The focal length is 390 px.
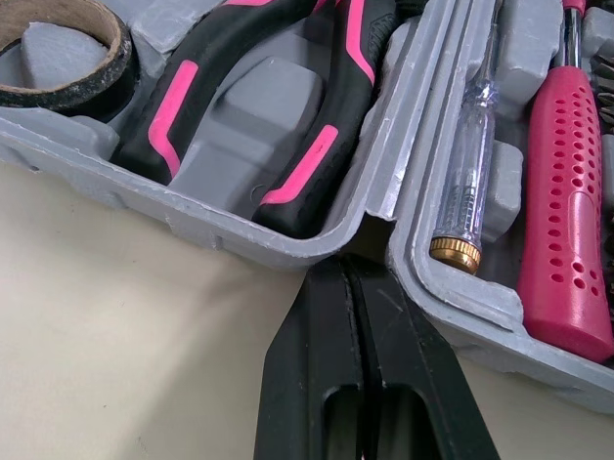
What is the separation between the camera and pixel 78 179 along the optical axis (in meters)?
0.08

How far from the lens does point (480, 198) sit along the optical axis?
0.319ft

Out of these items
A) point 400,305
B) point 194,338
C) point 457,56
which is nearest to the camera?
point 400,305

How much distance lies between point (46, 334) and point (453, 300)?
8.9 centimetres

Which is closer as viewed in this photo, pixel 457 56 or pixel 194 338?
pixel 194 338

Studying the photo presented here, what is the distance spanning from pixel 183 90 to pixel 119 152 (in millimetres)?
21

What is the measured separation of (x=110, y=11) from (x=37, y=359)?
0.283ft

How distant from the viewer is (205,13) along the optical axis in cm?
10.7

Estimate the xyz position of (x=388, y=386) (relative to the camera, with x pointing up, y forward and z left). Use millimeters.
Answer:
(-23, 55, -12)

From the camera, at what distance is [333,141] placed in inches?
3.67

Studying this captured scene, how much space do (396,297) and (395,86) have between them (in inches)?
2.38

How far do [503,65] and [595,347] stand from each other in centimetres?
8.7

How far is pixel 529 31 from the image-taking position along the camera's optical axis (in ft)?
0.42

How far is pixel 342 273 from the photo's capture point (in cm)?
7.9

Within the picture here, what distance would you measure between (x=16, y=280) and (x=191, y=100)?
0.06m

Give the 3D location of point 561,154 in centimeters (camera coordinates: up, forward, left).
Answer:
(2.1, 10.8, -7.3)

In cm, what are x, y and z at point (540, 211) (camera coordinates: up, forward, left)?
(0.5, 10.2, -6.2)

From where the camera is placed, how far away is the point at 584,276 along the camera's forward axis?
3.53 inches

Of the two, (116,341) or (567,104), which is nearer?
(116,341)

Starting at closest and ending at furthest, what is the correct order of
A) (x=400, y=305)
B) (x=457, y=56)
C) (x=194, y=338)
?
(x=400, y=305)
(x=194, y=338)
(x=457, y=56)

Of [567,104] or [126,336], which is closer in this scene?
[126,336]

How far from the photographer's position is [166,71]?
94mm

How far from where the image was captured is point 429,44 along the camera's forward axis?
11.4 cm
